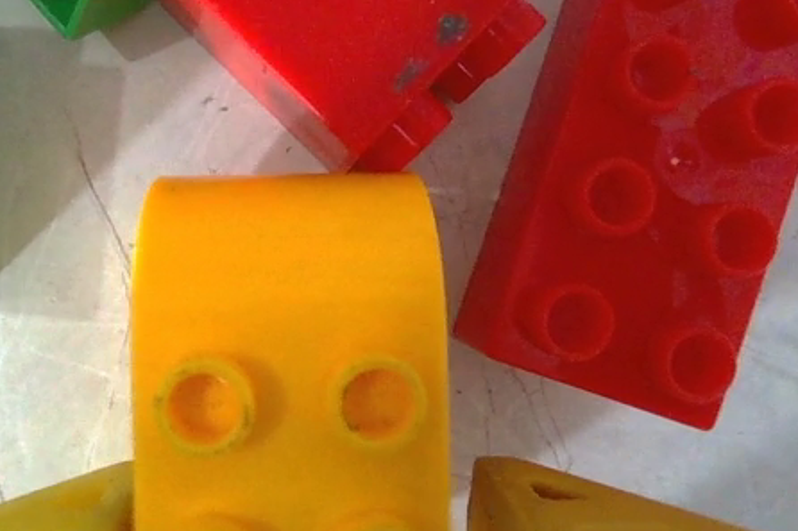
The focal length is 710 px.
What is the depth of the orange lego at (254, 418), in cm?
6.8
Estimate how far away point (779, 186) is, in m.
0.088
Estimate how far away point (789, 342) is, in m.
0.108
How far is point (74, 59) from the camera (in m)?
0.106
